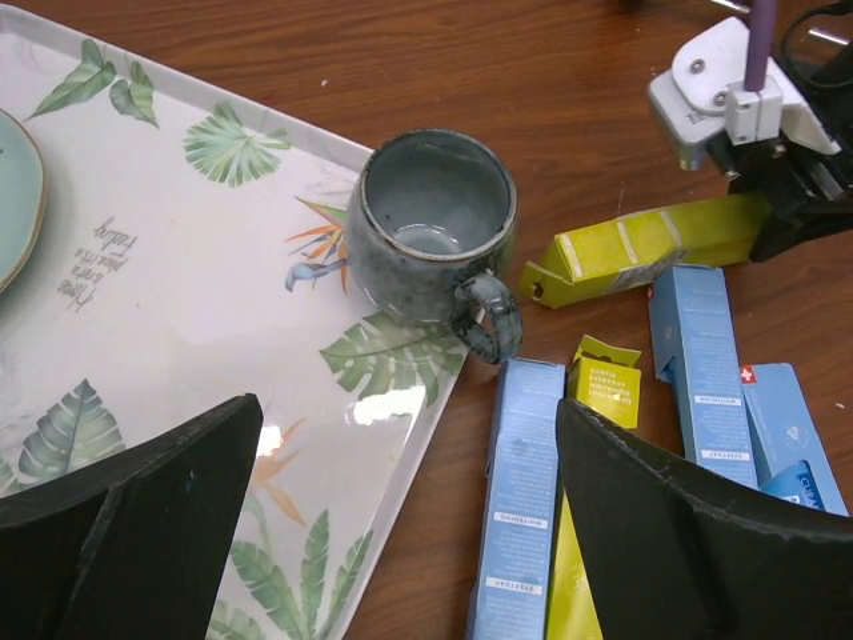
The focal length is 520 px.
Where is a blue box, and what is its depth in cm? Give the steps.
Location: (695, 350)
Edges: (672, 384), (739, 373)
Size in the image = √((739 - 672)² + (384 - 373)²) = 68 px
Real size ≈ 3.7 cm
Depth = focal length × real size / size in the image = 520 × 3.7 / 68 = 28.3 cm
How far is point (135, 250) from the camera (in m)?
0.33
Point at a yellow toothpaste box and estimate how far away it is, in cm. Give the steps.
Location: (620, 254)
Edges: (636, 214), (652, 280)
Size in the image = √((652 - 636)² + (280 - 214)²) = 68 px
Real size ≈ 4.3 cm
Depth = focal length × real size / size in the image = 520 × 4.3 / 68 = 32.9 cm
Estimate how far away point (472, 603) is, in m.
0.26
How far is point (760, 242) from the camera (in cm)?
31.8
